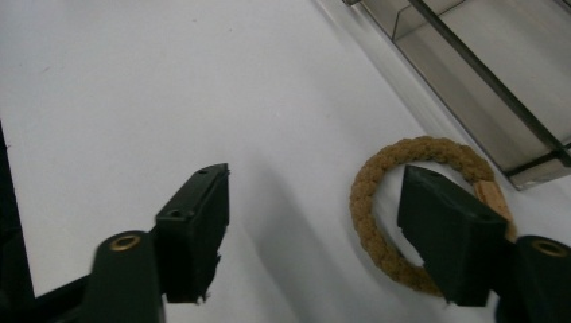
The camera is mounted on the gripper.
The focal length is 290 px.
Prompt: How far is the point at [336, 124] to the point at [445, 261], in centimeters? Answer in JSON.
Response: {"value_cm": 7.0}

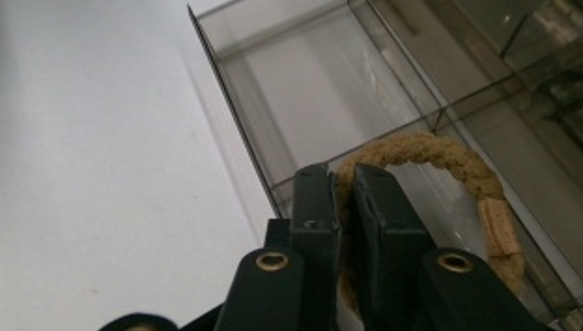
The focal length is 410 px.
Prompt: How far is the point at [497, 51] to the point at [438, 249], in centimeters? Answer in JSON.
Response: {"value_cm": 8.1}

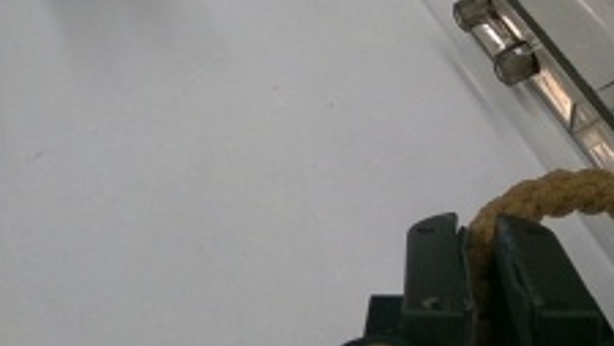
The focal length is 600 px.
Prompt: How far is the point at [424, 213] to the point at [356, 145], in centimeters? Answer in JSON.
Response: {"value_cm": 3.4}

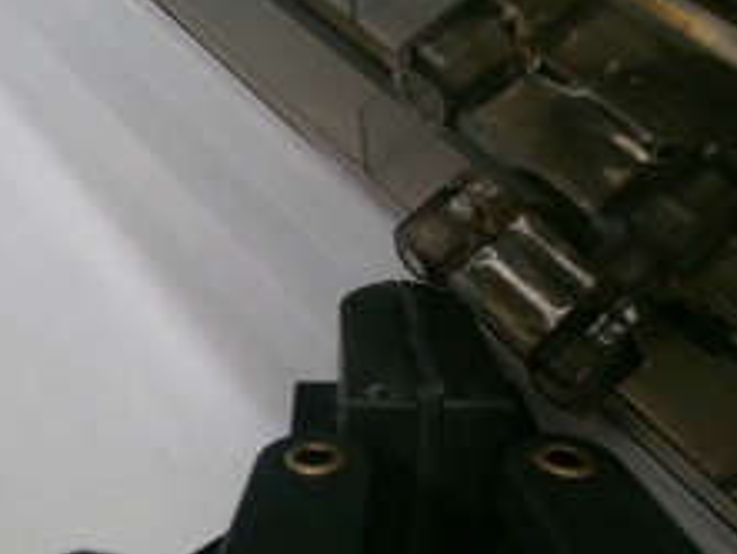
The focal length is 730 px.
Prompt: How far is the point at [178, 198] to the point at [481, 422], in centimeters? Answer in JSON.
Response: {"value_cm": 8.2}

